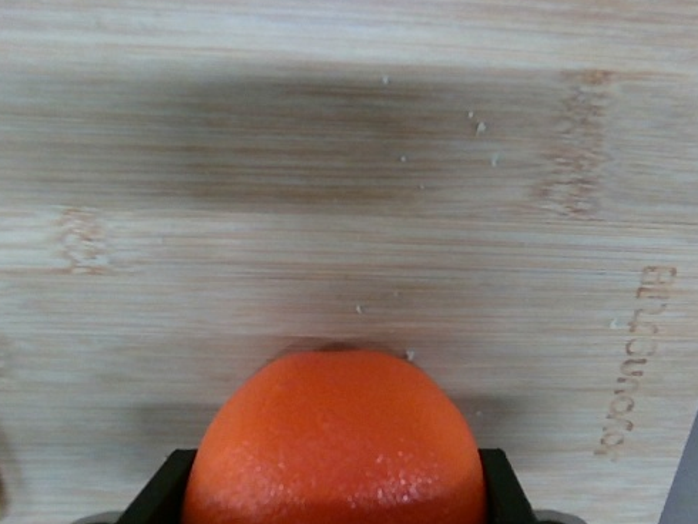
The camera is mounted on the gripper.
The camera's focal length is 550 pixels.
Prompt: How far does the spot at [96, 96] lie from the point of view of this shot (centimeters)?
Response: 12.5 centimeters.

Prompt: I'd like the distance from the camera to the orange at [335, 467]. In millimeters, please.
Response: 115 millimeters.

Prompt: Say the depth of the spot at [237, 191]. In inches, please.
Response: 5.3 inches.

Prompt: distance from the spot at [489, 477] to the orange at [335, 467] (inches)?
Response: 1.6 inches.

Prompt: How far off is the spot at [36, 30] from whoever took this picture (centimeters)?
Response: 11.9 centimeters.

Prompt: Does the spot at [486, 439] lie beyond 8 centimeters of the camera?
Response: Yes.

